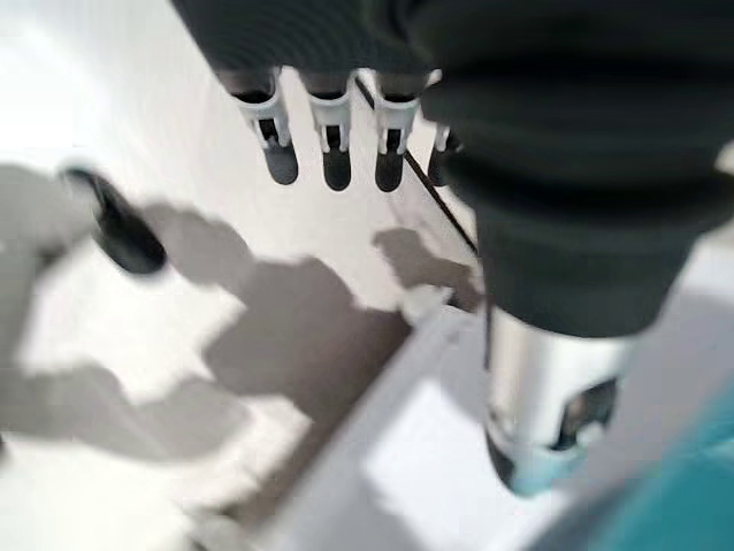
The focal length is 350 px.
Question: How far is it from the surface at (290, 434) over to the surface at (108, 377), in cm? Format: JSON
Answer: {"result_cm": 30.7}

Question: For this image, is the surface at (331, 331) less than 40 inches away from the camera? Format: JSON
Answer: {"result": true}

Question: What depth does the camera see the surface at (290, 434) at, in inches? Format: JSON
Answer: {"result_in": 24.7}

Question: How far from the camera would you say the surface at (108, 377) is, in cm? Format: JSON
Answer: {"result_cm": 53.0}

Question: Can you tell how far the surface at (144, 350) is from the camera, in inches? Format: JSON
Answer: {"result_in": 21.6}

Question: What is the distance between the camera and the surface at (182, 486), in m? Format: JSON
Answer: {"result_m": 0.564}

